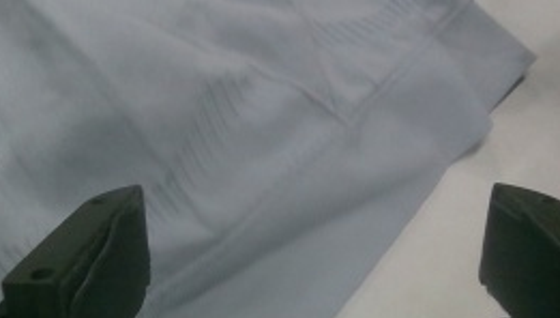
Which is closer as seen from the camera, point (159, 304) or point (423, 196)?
point (159, 304)

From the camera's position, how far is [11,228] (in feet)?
0.552

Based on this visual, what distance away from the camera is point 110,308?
0.077m

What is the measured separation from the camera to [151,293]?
0.167 m

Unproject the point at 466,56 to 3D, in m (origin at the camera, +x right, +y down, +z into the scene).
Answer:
(0.116, -0.063, 0.295)

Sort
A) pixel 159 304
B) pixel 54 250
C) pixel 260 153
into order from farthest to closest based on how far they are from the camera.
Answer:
1. pixel 260 153
2. pixel 159 304
3. pixel 54 250

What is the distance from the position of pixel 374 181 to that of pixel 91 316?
0.170 m

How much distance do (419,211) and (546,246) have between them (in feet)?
0.464

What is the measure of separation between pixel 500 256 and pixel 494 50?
9.86 inches

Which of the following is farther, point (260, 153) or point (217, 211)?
point (260, 153)

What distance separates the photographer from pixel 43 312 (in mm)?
62

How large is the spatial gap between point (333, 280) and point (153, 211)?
0.078m

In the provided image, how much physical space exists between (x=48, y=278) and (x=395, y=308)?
154mm

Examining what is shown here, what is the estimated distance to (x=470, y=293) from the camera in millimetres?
201

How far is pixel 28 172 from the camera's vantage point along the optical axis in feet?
0.590

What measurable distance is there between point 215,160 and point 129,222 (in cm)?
12.0

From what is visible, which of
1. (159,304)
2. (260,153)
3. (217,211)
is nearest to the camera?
(159,304)

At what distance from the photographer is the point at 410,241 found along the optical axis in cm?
20.8

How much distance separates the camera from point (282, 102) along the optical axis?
9.18 inches

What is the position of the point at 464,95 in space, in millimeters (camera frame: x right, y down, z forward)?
(107, -36, 274)

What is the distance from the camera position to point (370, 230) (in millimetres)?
206

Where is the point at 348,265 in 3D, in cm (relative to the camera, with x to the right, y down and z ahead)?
(2.9, 4.5, 19.3)

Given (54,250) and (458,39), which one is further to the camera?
(458,39)
